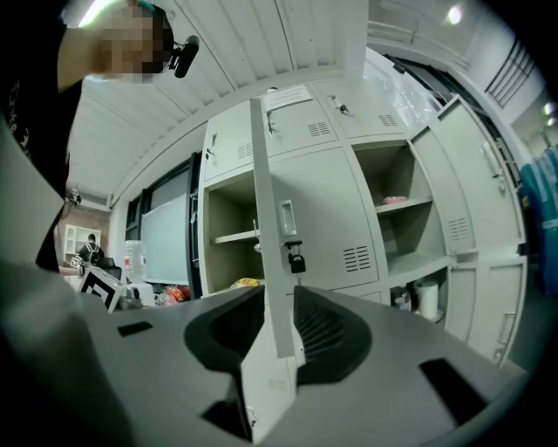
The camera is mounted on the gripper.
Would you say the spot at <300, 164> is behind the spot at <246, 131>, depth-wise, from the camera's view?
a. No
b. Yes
a
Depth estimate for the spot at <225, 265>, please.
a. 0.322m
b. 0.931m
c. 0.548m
c
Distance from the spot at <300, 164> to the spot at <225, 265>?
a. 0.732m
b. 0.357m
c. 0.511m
c
